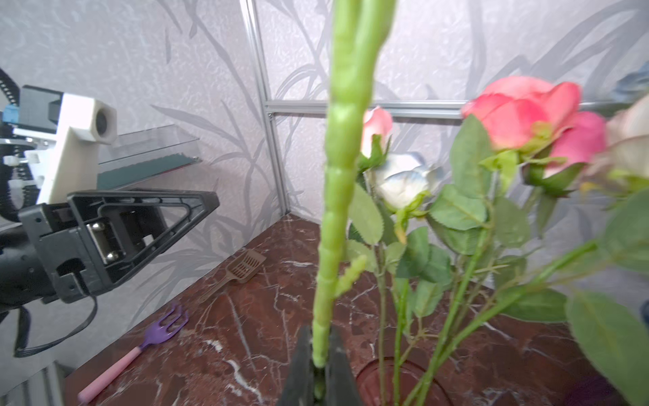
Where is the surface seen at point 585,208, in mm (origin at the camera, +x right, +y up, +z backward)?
(507, -6, -430)

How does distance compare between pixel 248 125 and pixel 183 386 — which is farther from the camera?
pixel 248 125

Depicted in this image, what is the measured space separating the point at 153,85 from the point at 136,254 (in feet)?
1.798

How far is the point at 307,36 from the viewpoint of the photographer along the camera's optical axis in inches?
24.22

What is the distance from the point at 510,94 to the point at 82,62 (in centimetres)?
70.0

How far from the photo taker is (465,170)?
0.184 metres

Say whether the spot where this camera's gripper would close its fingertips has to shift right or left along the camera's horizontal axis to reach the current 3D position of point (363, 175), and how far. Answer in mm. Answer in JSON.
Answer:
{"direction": "right", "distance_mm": 49}

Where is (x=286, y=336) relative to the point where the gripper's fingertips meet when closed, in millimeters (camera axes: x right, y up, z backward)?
(-65, -225, -416)

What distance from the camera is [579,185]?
7.03 inches

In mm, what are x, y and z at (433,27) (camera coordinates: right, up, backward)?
(233, 329, -452)

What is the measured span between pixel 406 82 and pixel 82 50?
671 millimetres

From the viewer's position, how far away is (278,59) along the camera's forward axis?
70.0 cm

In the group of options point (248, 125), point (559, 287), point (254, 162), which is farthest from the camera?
point (254, 162)

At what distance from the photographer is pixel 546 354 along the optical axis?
1.407 feet

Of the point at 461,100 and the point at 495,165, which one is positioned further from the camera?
the point at 461,100

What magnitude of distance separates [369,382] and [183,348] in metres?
0.463

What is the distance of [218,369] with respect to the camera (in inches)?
18.42

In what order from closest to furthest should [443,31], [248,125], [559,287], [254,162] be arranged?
[559,287]
[443,31]
[248,125]
[254,162]

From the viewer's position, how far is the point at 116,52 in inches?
19.24

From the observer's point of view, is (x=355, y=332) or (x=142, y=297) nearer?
(x=355, y=332)

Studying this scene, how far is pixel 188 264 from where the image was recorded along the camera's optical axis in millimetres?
716

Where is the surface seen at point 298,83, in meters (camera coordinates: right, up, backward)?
(-0.054, 0.345, -0.696)

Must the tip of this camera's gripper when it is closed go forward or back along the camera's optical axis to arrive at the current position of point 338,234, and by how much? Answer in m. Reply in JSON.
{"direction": "back", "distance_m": 0.041}

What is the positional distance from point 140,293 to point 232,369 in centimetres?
36.1

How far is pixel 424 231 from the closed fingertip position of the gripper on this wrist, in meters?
0.166

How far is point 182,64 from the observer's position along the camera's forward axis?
588 millimetres

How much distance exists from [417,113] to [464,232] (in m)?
0.377
